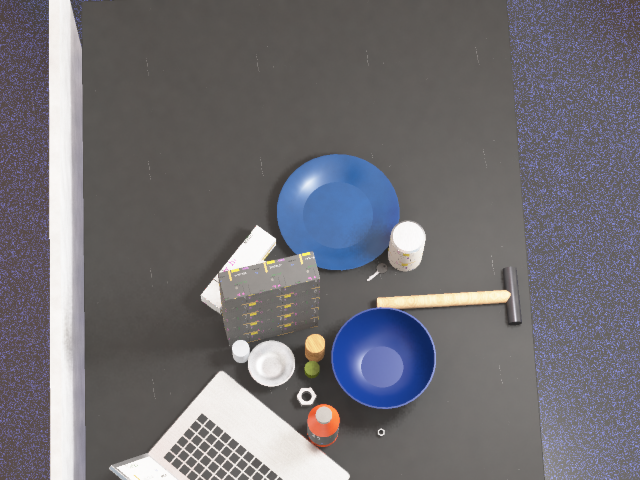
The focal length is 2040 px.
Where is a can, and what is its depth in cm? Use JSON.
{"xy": [406, 245], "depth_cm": 383.3}
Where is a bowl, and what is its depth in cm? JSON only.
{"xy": [271, 363], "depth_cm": 388.0}
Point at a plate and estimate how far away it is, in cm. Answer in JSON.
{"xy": [338, 211], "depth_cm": 397.7}
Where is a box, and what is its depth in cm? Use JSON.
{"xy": [270, 298], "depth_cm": 365.3}
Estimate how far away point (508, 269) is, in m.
3.92
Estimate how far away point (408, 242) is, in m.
3.83
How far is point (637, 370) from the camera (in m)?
4.66
